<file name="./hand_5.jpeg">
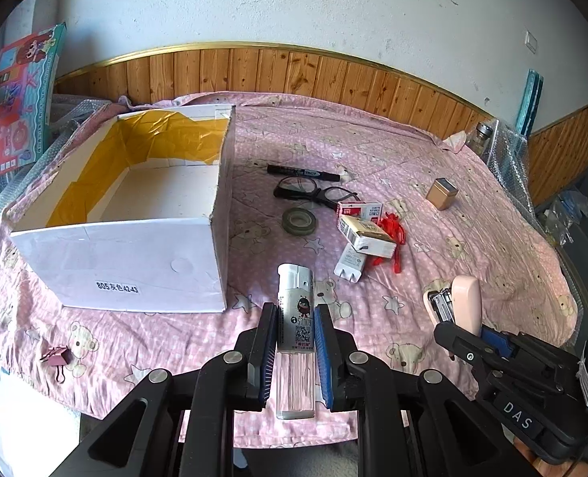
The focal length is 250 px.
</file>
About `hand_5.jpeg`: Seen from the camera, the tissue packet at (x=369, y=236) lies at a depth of 273mm.
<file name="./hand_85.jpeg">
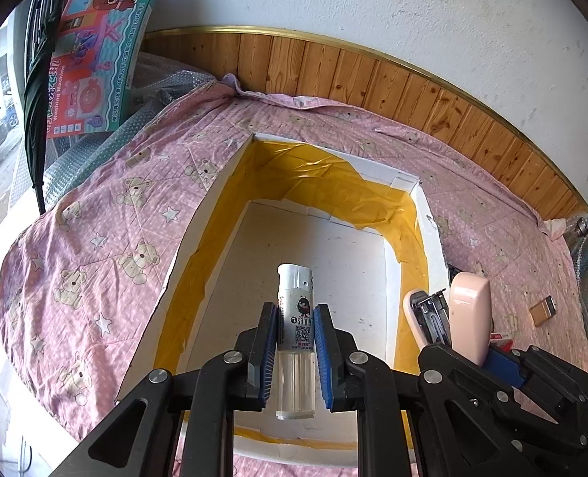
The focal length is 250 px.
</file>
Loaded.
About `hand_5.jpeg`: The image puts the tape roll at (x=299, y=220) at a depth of 348mm.
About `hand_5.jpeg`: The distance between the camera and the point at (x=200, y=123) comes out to 367mm.
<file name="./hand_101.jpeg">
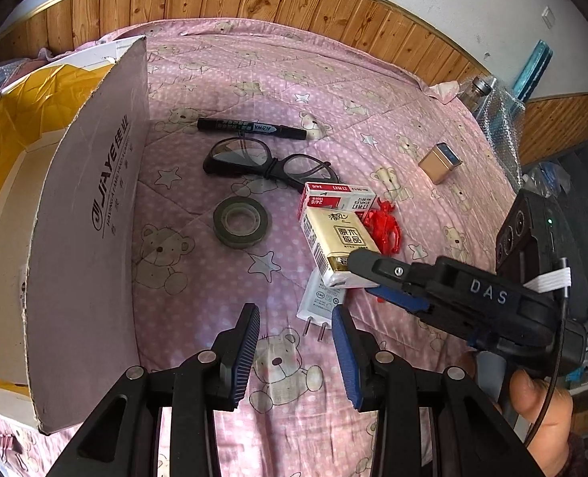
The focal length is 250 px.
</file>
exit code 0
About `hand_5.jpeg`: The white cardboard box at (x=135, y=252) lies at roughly 159mm from the camera.
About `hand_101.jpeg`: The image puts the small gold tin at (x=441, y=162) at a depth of 318mm.
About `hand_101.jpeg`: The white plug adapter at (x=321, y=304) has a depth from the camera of 177mm.
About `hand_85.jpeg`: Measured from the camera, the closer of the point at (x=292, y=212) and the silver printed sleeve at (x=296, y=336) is the silver printed sleeve at (x=296, y=336).
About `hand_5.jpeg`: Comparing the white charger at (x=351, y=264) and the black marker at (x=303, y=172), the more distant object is the black marker.
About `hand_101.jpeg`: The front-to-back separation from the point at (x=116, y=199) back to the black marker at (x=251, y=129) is 130mm.
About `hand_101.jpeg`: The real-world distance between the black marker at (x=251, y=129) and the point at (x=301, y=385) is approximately 269mm.
